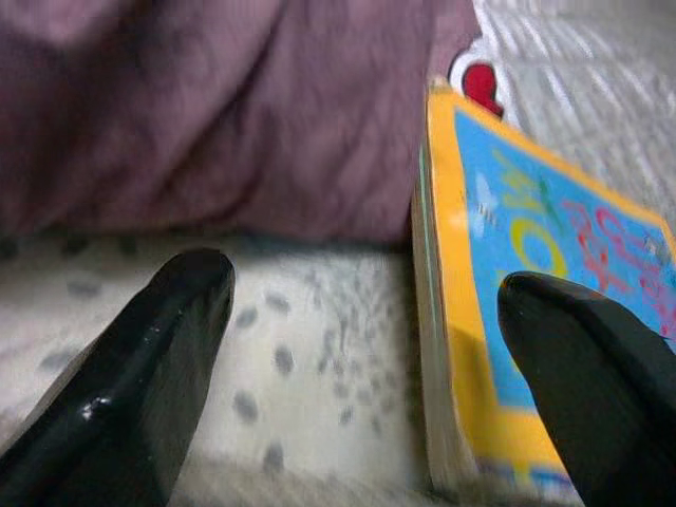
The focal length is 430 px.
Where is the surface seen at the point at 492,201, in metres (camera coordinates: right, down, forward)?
(0.062, -0.020, 0.172)

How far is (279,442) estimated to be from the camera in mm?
111

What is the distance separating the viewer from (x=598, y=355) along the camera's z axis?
0.07 m

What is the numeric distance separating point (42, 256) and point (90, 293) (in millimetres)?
15

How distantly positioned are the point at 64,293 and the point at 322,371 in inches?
2.82

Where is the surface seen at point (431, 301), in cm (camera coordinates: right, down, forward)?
(2.9, 1.6, 13.4)

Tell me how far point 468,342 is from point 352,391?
0.123ft

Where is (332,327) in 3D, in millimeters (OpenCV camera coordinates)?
(-2, 25, 139)

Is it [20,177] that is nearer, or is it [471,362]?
[20,177]

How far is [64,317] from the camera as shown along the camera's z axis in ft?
0.33

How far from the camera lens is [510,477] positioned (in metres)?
0.10

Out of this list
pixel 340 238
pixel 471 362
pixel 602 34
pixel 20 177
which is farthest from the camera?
pixel 602 34

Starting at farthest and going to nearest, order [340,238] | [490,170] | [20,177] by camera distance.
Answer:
[490,170] > [340,238] > [20,177]

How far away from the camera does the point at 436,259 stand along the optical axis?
140 millimetres

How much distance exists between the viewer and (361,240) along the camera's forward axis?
0.16 meters

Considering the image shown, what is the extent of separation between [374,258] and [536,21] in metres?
0.36

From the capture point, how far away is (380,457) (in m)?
0.12

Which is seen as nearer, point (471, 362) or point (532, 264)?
point (471, 362)

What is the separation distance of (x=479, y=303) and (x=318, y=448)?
0.07 meters

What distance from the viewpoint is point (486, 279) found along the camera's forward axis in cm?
14.4

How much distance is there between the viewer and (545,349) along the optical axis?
0.08m

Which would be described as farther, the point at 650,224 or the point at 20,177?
the point at 650,224

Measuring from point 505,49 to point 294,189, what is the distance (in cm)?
27.7
